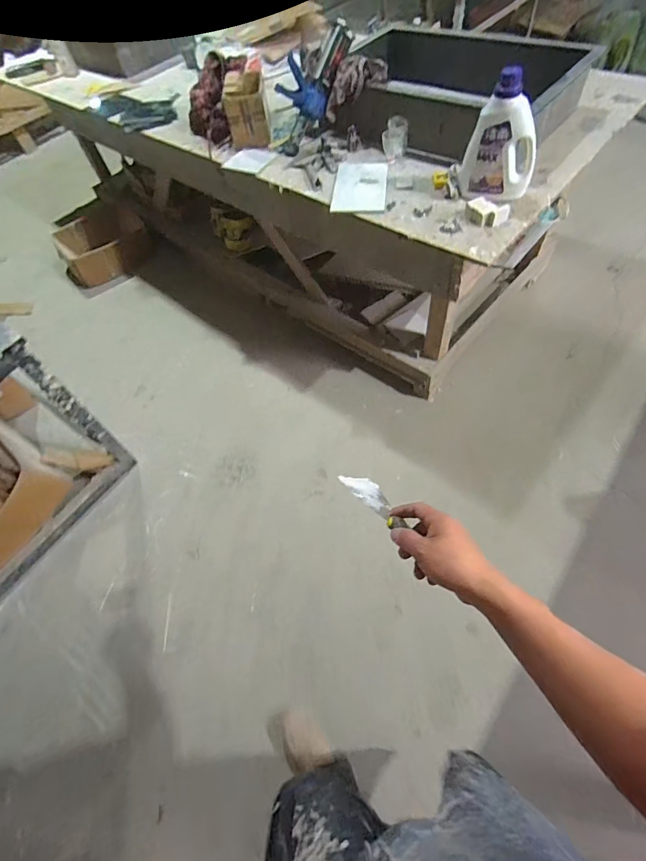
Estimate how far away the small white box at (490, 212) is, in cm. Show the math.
Edge pixels: (465, 208), (508, 218)
Physical size: about 12.1 cm
Size in the image = sqrt((508 - 465)^2 + (218 - 208)^2) = 44 px
Focal length: about 400 px
Distance from the camera = focal length * physical size / size in the image = 400 * 12.1 / 44 = 110.0 cm
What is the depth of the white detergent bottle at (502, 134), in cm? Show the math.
Edge pixels: (519, 65), (471, 198)
Physical size: about 37.3 cm
Size in the image = sqrt((519 - 471)^2 + (198 - 65)^2) = 141 px
Distance from the camera = focal length * physical size / size in the image = 400 * 37.3 / 141 = 105.8 cm
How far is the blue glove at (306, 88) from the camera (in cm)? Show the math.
Edge pixels: (291, 52), (319, 121)
Physical size: about 23.8 cm
Size in the image = sqrt((319 - 291)^2 + (121 - 52)^2) = 74 px
Distance from the camera = focal length * physical size / size in the image = 400 * 23.8 / 74 = 128.6 cm
